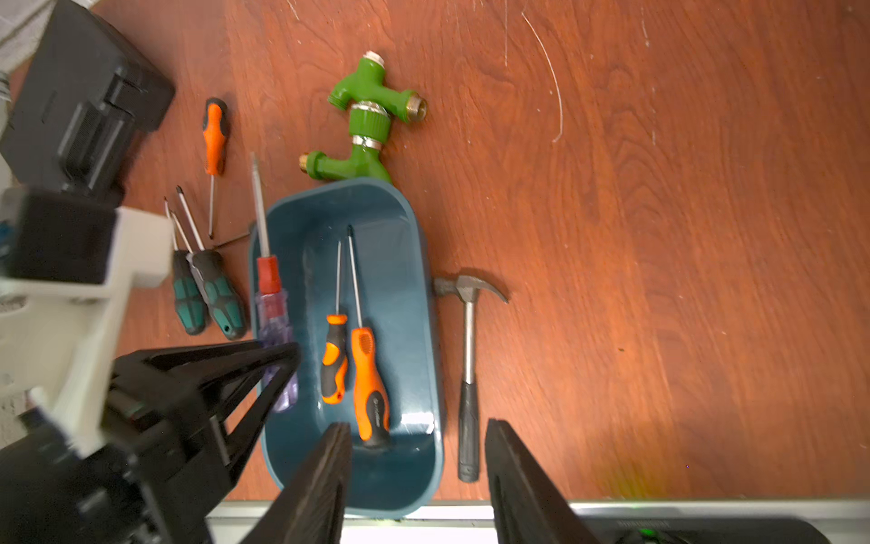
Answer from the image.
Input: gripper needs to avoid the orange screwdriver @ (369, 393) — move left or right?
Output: right
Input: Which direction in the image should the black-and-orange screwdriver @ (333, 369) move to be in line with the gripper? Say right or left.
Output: right
